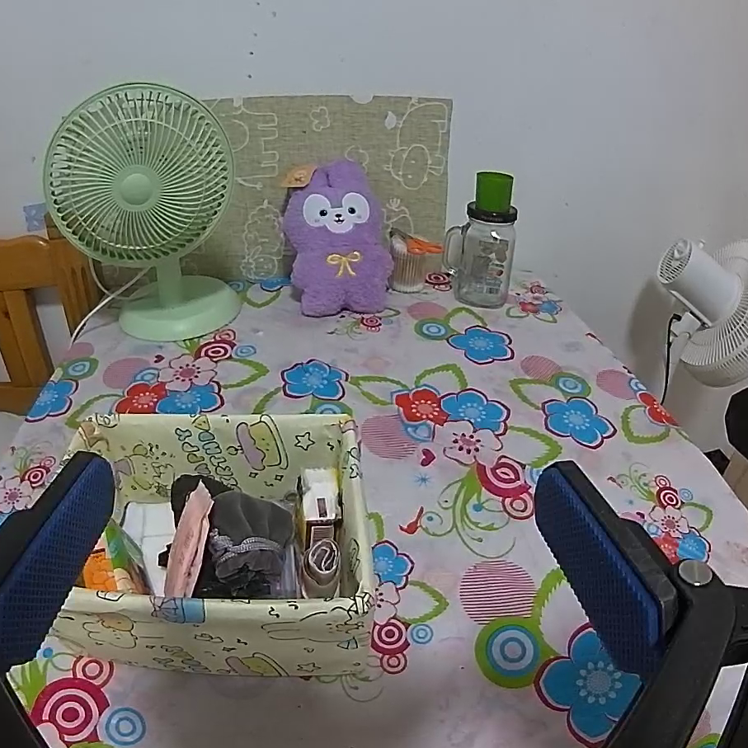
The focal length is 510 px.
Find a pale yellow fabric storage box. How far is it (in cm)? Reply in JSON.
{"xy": [225, 636], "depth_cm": 22.6}
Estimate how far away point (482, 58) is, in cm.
68.6
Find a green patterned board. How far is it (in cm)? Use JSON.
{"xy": [357, 147], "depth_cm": 73.9}
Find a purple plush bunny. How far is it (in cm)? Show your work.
Pixel: (338, 248)
Edge pixels: (291, 247), (387, 231)
Size in the image = √((387 - 291)² + (247 - 231)²) = 97 px
True size ≈ 13.7 cm
Depth = focal length · true size / size in the image = 510 · 13.7 / 97 = 72.0 cm
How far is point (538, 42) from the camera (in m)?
0.68
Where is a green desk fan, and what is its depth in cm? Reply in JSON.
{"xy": [143, 214], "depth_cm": 52.3}
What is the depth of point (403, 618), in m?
0.30
